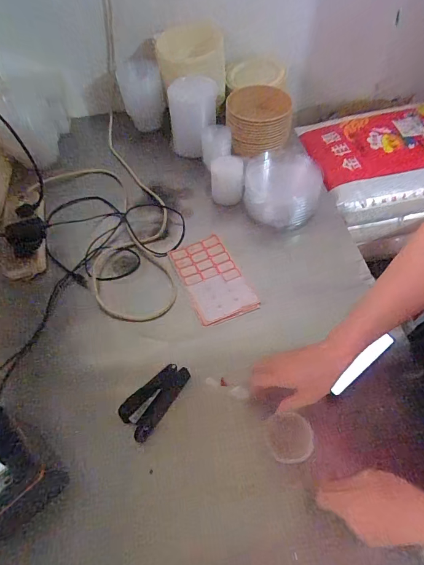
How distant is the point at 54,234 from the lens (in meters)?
0.73

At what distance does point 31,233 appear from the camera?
705 mm

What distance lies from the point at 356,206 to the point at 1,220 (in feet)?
2.74

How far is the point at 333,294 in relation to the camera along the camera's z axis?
697 mm

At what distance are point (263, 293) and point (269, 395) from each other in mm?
215

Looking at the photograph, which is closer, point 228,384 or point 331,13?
point 228,384

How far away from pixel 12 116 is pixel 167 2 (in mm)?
491

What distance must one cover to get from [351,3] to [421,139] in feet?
1.33

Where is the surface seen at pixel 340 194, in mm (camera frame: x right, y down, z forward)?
(324, -222, 865)

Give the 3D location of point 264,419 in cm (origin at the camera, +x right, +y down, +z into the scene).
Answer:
(8.3, 21.5, 54.2)

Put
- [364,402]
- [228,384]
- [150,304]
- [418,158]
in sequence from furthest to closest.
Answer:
1. [418,158]
2. [150,304]
3. [228,384]
4. [364,402]

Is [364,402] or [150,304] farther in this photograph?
[150,304]

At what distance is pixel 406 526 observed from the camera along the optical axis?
382 mm

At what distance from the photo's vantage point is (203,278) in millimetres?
705

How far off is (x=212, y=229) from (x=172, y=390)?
1.222 ft

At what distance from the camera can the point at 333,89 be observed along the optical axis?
3.533 ft

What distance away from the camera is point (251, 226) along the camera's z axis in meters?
0.78

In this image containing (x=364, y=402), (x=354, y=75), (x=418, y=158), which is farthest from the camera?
(x=354, y=75)

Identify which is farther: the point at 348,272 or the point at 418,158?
the point at 418,158

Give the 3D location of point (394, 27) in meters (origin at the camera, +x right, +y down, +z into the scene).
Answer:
(0.535, -0.750, 1.010)

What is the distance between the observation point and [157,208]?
2.642ft

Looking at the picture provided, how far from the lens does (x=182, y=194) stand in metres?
0.81

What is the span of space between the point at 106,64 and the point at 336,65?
666 millimetres
